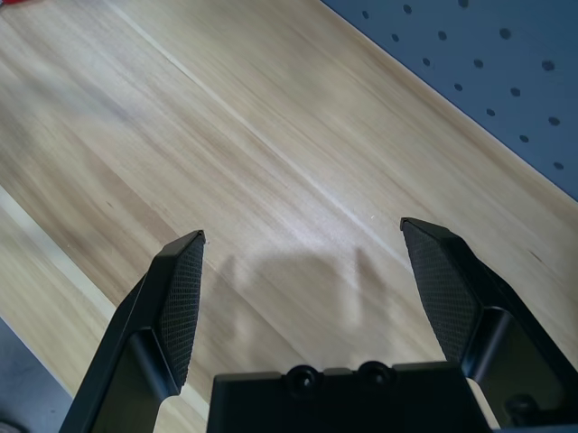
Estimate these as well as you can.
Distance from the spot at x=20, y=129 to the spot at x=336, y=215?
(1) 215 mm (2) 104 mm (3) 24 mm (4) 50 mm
1
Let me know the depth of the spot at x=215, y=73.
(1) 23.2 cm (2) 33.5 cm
1
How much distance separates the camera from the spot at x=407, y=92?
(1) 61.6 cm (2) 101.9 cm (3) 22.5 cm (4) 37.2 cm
3
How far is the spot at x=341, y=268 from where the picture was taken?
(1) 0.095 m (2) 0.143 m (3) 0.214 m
3
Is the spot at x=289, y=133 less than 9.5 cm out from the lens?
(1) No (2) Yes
1
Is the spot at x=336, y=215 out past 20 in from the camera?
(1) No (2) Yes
1
